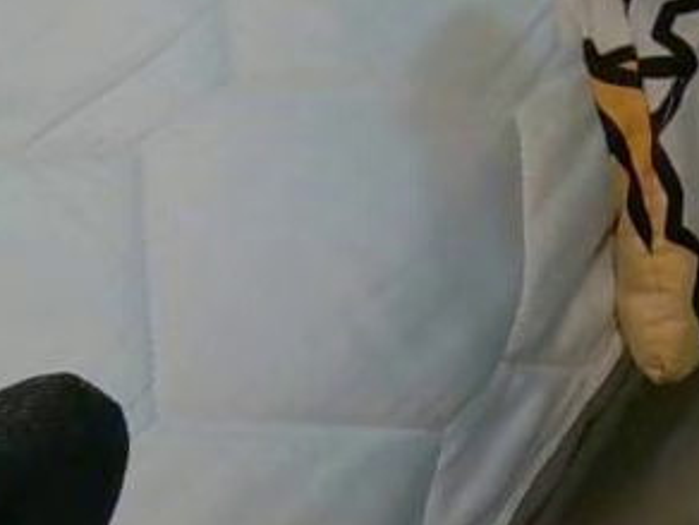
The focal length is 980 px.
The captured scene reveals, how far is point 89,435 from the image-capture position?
8.8 centimetres

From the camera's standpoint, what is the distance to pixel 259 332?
260 mm

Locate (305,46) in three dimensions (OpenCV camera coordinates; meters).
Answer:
(-0.013, -0.063, 0.299)

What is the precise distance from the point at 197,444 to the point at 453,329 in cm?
8.3

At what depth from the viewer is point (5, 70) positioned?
0.29m

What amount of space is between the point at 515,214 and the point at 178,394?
0.389ft

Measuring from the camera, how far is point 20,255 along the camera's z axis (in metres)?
0.26

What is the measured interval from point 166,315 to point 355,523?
7.5cm

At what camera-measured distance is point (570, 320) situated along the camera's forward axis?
32.3 centimetres

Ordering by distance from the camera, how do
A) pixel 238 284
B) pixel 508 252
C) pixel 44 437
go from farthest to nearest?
pixel 508 252, pixel 238 284, pixel 44 437

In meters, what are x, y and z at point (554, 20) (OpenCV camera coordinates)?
(0.064, -0.075, 0.318)

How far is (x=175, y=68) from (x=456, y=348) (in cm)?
11.6

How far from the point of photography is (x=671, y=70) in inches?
12.72

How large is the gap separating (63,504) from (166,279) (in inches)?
7.21

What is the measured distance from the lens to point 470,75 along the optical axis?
30.5cm

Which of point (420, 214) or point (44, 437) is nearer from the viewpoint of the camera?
point (44, 437)

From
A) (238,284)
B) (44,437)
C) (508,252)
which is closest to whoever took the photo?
(44,437)

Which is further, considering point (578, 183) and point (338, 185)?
point (578, 183)

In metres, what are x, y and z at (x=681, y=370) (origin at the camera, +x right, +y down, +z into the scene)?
(0.115, 0.038, 0.340)

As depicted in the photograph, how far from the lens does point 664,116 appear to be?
1.057ft

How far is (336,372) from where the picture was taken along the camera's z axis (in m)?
0.26

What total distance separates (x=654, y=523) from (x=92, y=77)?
698mm
